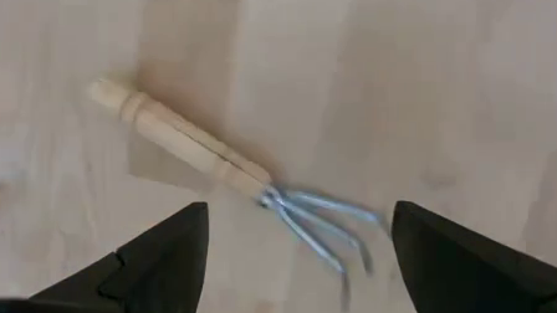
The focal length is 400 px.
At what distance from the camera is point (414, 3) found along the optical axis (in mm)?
170

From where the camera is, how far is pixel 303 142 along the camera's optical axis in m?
0.192

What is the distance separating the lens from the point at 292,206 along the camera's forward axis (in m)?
0.200

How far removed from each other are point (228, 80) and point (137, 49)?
0.048 meters

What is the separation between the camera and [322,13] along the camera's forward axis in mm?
176

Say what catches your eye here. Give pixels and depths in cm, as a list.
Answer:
- wooden-handled fork rake (233, 172): 19.3 cm

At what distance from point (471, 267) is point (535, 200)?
0.135m

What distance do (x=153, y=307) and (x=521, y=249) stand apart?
18.1cm

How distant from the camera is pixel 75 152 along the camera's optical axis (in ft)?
0.697

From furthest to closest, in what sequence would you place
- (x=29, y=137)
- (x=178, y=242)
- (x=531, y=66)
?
(x=29, y=137) > (x=531, y=66) > (x=178, y=242)

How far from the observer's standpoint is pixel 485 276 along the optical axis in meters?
0.070

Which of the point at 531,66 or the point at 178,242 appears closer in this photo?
the point at 178,242

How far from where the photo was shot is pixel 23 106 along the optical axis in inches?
8.26

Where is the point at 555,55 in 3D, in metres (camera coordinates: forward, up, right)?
(0.167, 0.041, 0.112)

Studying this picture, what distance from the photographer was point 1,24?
19.9 centimetres

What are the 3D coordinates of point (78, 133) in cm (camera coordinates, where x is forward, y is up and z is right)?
(20.9, 1.2, -10.7)
